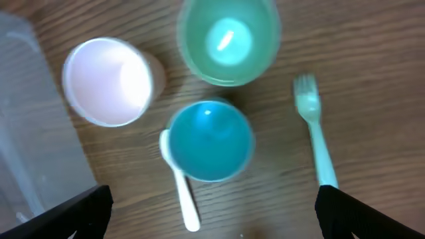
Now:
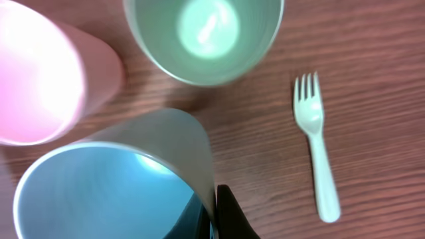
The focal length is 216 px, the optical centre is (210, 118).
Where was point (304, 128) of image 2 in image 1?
[304, 117]
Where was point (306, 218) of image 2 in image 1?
[309, 191]
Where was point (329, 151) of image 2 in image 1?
[326, 135]
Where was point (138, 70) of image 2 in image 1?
[177, 75]
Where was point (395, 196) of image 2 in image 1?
[385, 174]
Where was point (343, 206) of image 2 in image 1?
[340, 181]
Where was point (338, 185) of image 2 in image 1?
[334, 164]
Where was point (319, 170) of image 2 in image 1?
[317, 150]
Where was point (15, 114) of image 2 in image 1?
[106, 107]
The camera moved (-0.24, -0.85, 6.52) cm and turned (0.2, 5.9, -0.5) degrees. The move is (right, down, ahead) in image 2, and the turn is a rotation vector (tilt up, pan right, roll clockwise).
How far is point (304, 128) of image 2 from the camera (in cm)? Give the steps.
Same point in image 1: (304, 117)
Lens distortion: small
With the camera's turn undone = (304, 117) rotated by (-0.2, -5.9, 0.5) degrees = (279, 118)
Parallax in x = 279 − 304 = -25 px
Pixels from centre = 279 − 210 = 69 px
Depth = (focal length × move right − pixels from centre × move ahead) / parallax = (216 × (-0.24) − 69 × 6.52) / (-25) = (-51.84 − 449.88) / (-25) = -501.72 / (-25) = 20.1 cm
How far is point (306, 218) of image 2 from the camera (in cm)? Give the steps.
Same point in image 1: (309, 191)
Lens distortion: small
With the camera's turn undone = (309, 191) rotated by (-0.2, -5.9, 0.5) degrees = (283, 190)
Parallax in y = 190 − 218 = -28 px
Pixels from centre = 190 − 118 = 72 px
Depth = (focal length × move down − pixels from centre × move ahead) / parallax = (216 × (-0.85) − 72 × 6.52) / (-28) = (-183.6 − 469.44) / (-28) = -653.04 / (-28) = 23.3 cm
